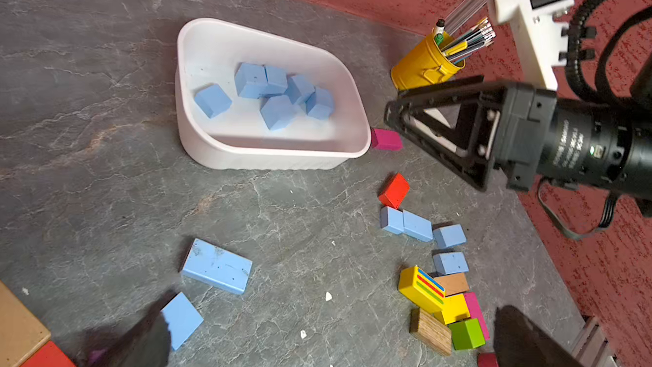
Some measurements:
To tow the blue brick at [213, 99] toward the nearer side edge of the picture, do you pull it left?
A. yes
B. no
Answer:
A
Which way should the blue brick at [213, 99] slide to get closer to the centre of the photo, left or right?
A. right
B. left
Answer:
A
